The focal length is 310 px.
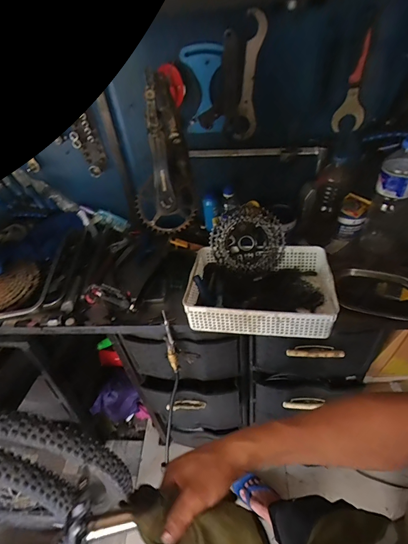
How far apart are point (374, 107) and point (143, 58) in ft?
1.864

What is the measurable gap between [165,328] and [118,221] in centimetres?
46.3

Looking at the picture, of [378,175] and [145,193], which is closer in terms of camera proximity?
[145,193]

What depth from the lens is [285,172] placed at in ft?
2.908

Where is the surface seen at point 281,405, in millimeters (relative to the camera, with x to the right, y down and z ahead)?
(228, 394, 927)

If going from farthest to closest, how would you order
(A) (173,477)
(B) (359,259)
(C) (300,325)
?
(B) (359,259), (C) (300,325), (A) (173,477)

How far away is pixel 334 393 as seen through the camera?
0.873 metres

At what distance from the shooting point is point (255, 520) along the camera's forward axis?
13.99 inches

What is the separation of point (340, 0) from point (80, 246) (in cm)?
89.4

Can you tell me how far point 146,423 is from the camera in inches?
57.28

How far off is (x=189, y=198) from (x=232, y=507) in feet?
1.855

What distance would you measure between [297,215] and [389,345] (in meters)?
0.440

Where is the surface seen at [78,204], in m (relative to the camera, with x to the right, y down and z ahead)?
(-0.406, -0.217, 1.008)

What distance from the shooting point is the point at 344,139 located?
0.845 metres

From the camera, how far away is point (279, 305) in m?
0.779

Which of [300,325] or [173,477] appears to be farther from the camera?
[300,325]

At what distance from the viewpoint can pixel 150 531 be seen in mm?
345

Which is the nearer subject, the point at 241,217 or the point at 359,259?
the point at 241,217

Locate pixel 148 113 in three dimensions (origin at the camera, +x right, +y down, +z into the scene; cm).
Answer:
(-9.9, -28.2, 55.8)

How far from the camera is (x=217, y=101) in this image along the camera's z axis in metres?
0.787

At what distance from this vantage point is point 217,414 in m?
1.043

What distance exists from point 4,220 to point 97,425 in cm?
95.9

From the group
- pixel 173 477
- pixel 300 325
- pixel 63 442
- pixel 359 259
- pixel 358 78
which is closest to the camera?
pixel 173 477
